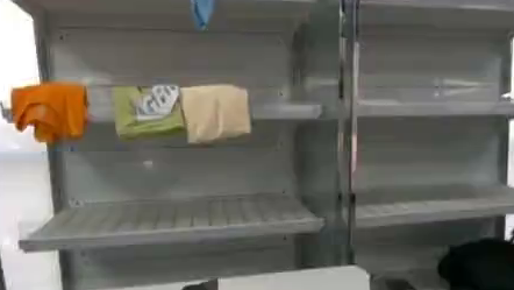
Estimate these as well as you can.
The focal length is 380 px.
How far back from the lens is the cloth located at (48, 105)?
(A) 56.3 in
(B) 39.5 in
(B)
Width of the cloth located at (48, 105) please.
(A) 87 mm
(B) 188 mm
(B)
